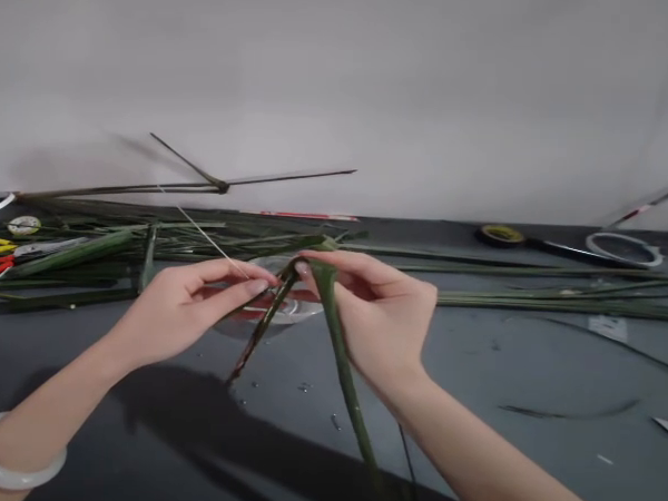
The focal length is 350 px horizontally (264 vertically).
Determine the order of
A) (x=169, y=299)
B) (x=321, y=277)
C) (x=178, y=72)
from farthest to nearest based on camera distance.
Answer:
(x=178, y=72) → (x=321, y=277) → (x=169, y=299)

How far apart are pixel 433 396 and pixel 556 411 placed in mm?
258

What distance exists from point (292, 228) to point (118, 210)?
0.28m

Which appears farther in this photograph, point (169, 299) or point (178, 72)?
point (178, 72)

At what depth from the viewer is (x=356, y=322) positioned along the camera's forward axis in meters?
0.23

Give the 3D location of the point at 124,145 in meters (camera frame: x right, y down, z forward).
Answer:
(-0.294, -0.211, 0.469)

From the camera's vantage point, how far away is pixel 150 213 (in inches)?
19.62

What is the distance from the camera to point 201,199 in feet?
1.80

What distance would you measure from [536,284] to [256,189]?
42.5cm

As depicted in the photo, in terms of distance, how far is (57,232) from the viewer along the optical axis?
0.40 meters

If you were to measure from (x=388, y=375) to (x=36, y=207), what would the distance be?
1.978ft

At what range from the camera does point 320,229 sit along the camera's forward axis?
23.15 inches

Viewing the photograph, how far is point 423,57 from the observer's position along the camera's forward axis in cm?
61.6

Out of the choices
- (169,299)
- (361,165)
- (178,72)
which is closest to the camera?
(169,299)

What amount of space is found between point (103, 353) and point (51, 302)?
0.26 m

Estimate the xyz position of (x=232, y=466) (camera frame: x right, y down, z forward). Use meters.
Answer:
(-0.078, 0.244, 0.274)

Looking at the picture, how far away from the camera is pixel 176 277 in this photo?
0.654 ft

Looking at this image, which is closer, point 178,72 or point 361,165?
point 178,72

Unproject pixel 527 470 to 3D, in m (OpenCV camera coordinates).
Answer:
(0.109, 0.176, 0.258)

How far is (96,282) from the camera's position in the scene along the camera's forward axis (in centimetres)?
37.6

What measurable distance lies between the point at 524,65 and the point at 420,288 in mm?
606

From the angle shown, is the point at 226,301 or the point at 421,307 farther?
the point at 421,307

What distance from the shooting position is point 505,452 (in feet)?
0.84
